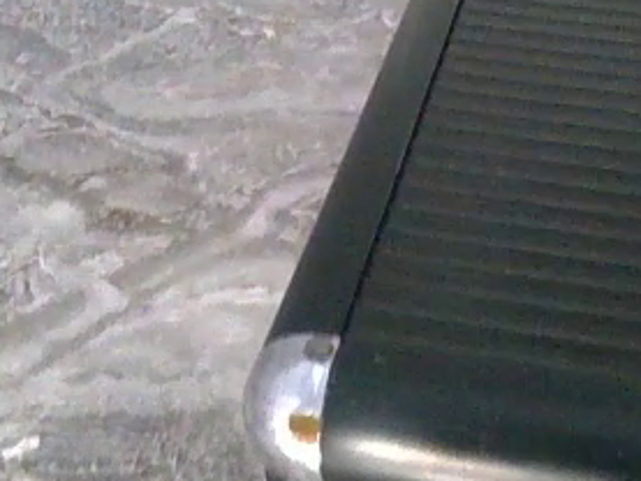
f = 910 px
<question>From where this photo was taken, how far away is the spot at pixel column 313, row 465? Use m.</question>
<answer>Somewhere near 0.123m.</answer>
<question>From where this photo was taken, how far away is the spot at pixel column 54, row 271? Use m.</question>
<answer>Somewhere near 0.237m.</answer>
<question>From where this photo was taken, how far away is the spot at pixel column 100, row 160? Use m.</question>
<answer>Somewhere near 0.265m.</answer>
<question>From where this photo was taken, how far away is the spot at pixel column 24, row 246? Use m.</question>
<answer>Somewhere near 0.245m.</answer>
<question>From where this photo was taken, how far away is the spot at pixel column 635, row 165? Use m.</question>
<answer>Somewhere near 0.140m.</answer>
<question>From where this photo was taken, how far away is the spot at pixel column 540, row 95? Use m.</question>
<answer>Somewhere near 0.154m.</answer>
